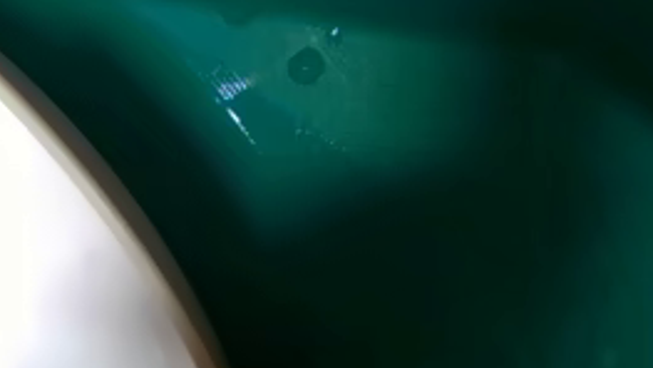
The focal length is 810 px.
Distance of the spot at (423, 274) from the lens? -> around 9.3 centimetres
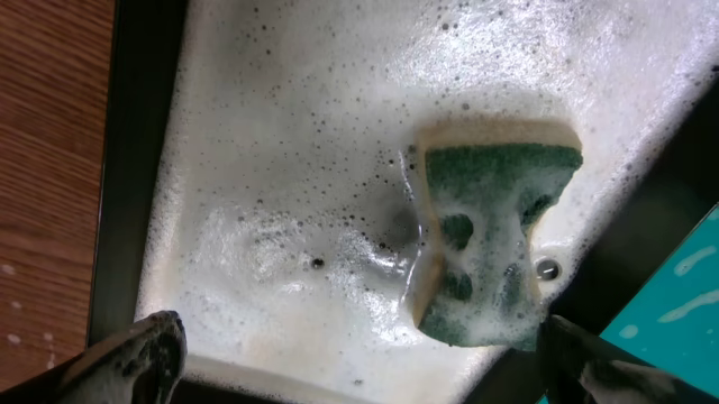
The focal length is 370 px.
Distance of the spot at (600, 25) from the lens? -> around 11.9 centimetres
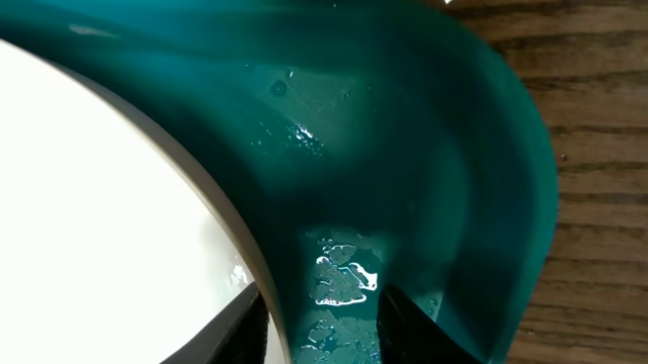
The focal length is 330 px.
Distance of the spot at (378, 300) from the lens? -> around 10.0 centimetres
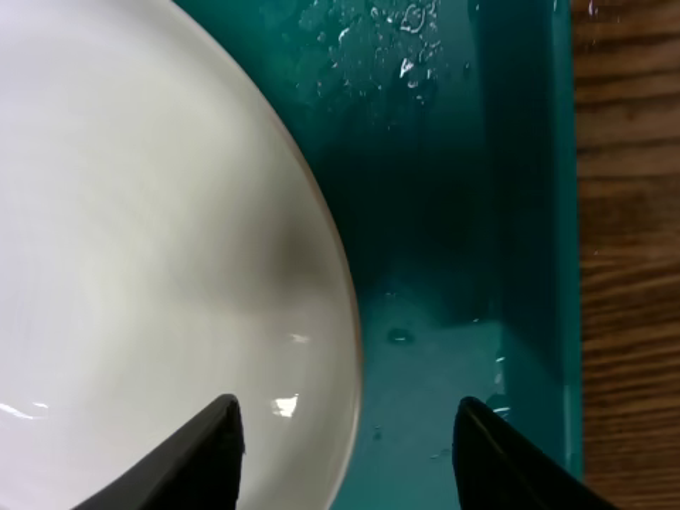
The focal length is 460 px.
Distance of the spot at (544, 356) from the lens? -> around 10.8 centimetres
